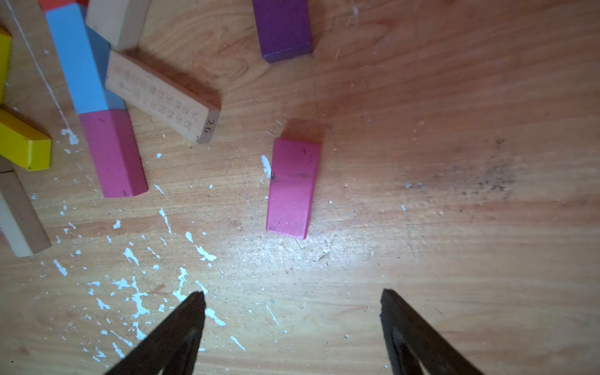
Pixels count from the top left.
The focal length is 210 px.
> Of the blue block at <82, 48> or the purple block at <282, 16>, which would a left-moving sweep hit last?
(A) the purple block (B) the blue block
(B) the blue block
> If a crop mistakenly cut the magenta block at <107, 125> out of the photo, which half was kept, left or right?
(A) right (B) left
(A) right
> Suppose the arm on whichever side of the frame is closer handles the blue block at <82, 48>. Is that the right-side arm?
(A) no (B) yes
(A) no
> If the purple block at <282, 16> is towed to the right on screen, is it being pulled toward the magenta block at <107, 125>?
(A) yes (B) no
(B) no
